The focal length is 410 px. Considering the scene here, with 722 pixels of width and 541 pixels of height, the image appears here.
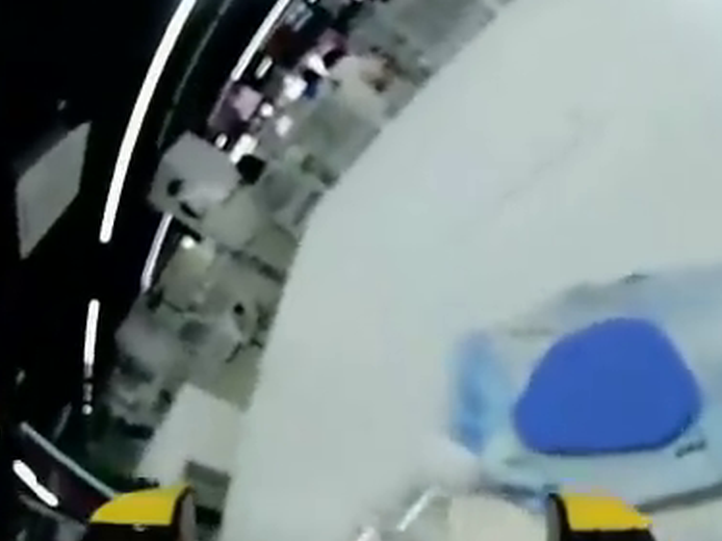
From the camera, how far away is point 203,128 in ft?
16.072

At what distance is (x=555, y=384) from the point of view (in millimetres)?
206

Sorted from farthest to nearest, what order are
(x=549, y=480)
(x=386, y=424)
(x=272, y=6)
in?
(x=272, y=6) → (x=386, y=424) → (x=549, y=480)

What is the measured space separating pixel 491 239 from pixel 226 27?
17.633 ft

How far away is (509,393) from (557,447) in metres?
0.055

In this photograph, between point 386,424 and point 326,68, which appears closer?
point 386,424

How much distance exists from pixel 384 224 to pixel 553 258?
36.8 cm

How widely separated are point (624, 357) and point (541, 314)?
0.069 metres

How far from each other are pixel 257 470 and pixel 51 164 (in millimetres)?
3113

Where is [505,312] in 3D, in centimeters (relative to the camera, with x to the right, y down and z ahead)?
(11.0, 3.1, 29.6)

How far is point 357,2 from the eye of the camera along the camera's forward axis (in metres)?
4.416

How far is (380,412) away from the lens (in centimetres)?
36.7

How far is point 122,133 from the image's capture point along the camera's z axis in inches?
153.95

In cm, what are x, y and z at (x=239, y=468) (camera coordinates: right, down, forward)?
(-21.2, 33.9, 62.4)

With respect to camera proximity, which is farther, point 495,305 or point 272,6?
point 272,6

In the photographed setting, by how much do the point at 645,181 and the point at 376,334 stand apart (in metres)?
0.322

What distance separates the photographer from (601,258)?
238 mm

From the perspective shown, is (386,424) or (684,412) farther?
(386,424)

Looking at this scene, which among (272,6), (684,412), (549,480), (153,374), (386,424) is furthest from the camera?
(153,374)

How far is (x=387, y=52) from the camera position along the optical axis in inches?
102.49

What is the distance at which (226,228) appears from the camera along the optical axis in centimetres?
344.3

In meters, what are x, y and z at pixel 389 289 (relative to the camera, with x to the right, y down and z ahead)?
(0.035, 0.023, 0.486)

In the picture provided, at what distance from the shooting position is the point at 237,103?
127.46 inches
